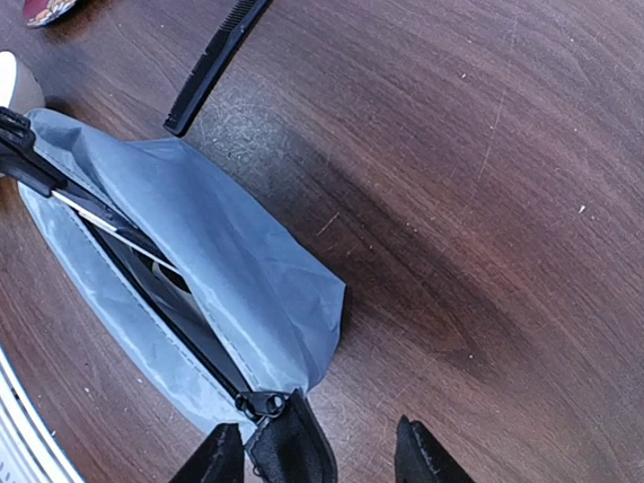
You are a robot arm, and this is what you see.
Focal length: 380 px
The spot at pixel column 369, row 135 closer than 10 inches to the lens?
yes
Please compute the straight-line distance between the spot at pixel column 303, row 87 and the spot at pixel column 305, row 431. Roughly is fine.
roughly 8 inches
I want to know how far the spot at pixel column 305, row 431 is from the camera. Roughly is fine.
roughly 4 inches
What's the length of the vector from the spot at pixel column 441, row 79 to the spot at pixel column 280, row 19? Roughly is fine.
roughly 5 inches
